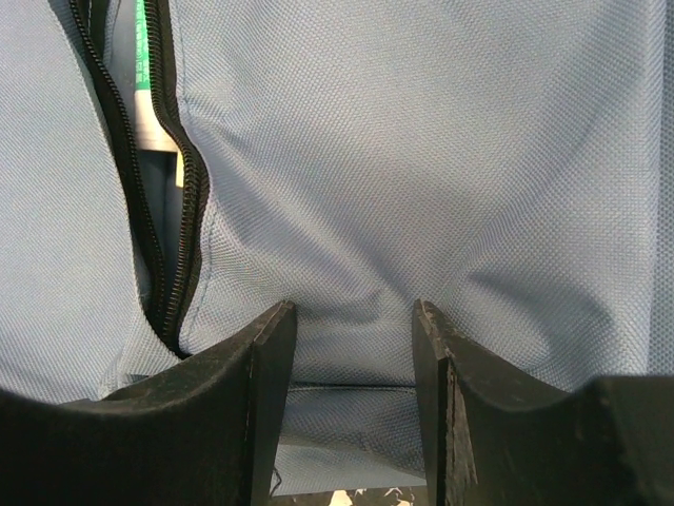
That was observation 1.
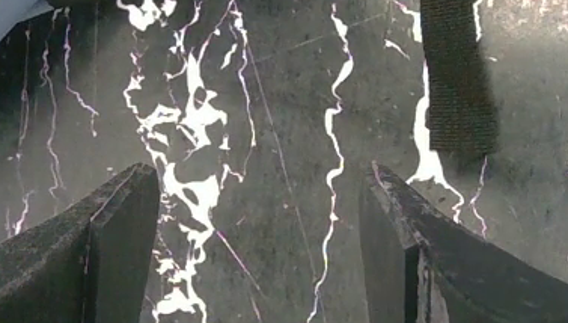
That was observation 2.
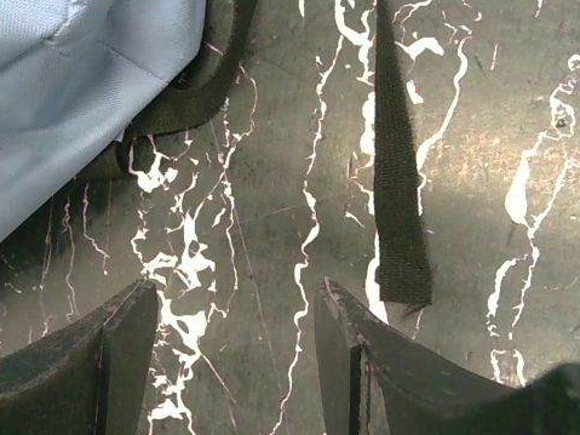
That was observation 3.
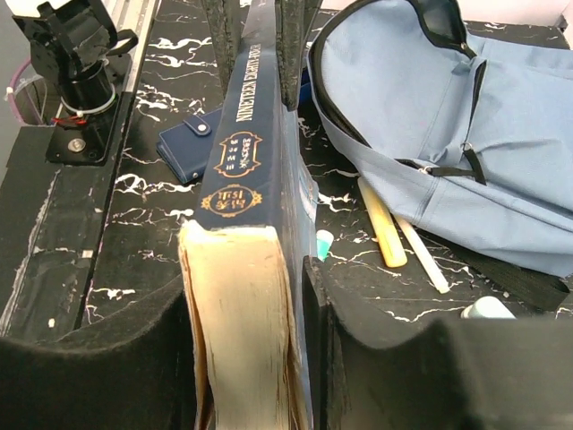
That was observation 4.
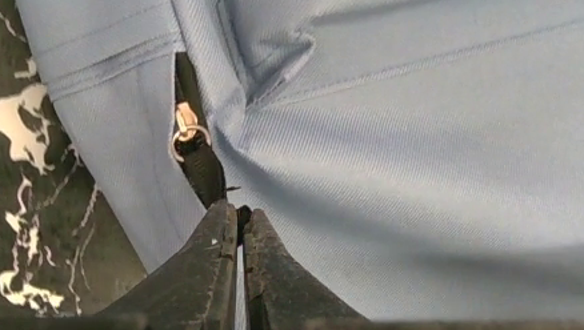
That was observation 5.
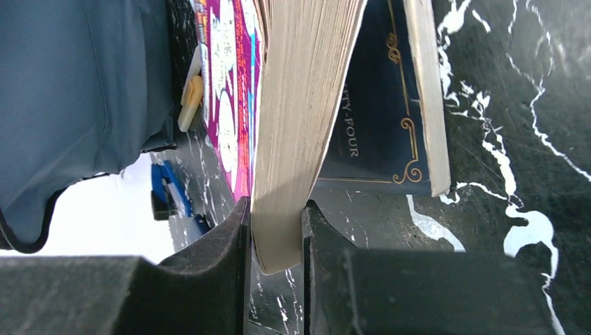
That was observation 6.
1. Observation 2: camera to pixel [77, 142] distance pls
30.6 cm
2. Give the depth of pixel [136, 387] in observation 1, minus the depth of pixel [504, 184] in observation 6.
-5.3 cm
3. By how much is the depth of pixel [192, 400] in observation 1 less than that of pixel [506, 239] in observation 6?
6.6 cm
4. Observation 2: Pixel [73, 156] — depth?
30.8 cm
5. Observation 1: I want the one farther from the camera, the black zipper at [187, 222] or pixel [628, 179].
The black zipper at [187, 222]
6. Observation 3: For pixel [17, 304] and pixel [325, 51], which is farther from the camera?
Pixel [17, 304]
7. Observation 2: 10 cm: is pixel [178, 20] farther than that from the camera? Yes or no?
Yes
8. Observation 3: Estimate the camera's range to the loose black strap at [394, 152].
24.7 cm
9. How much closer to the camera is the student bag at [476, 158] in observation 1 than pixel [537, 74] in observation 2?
9.0 cm
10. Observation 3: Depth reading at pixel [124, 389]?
10.7 cm
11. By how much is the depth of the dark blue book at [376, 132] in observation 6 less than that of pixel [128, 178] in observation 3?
12.5 cm
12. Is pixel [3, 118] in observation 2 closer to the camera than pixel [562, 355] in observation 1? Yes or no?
No
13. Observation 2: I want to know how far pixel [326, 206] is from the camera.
26.4 cm
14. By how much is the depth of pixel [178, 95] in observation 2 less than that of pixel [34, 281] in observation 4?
10.0 cm
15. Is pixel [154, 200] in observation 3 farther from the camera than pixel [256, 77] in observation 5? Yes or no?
Yes
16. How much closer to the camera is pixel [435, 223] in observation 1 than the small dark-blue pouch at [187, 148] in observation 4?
32.3 cm
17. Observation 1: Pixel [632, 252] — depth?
12.3 cm
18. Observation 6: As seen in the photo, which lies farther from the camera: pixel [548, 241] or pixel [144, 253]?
Pixel [144, 253]
